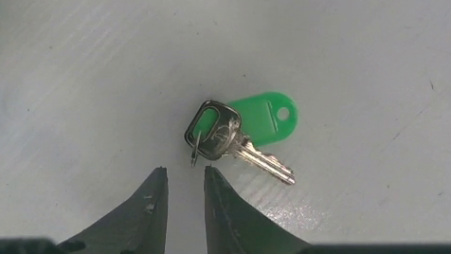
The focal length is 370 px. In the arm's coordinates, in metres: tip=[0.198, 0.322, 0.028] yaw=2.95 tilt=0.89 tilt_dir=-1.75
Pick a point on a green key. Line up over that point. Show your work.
Green key: at (268, 114)
Going straight down, the gripper lands at: (186, 172)
Offset right in the picture ≈ 0.036 m
Offset up in the picture ≈ 0.025 m
Picture right, in the arm's axes = (cos(yaw), sin(yaw)) = (cos(2.95), sin(2.95)) = (-0.982, 0.190)
Picture up, in the arm's axes = (-sin(yaw), cos(yaw)) = (-0.190, -0.982)
Move = offset right × picture right + offset up × picture up = 0.036 × (-0.982, 0.190) + 0.025 × (-0.190, -0.982) = (-0.040, -0.018) m
Target = tip + move = (0.198, 0.322) + (-0.040, -0.018) = (0.158, 0.304) m
Length of the move = √((-0.040)² + (-0.018)²) = 0.044 m
Already lined up (within 0.02 m)? 0.044 ≥ 0.02, so no
